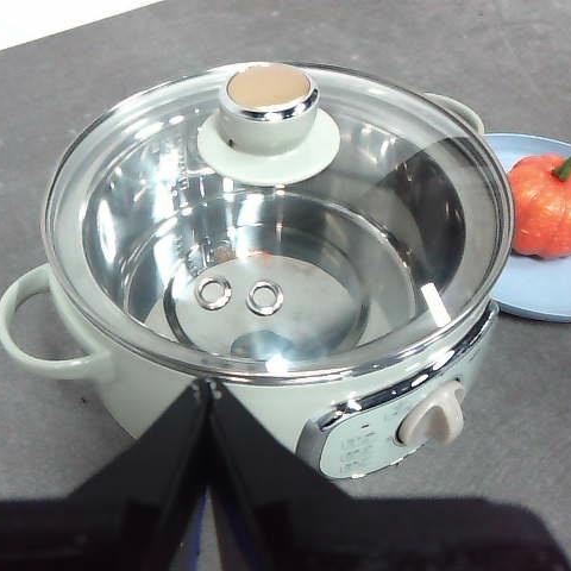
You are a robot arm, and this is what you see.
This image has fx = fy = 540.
- length estimate for the lid at 270,282: 234 mm.
- the lid at 270,282 camera distance: 369 mm.
- the light-blue plate at 537,288 observed depth: 401 mm.
- depth to the orange pumpkin at 545,189: 386 mm.
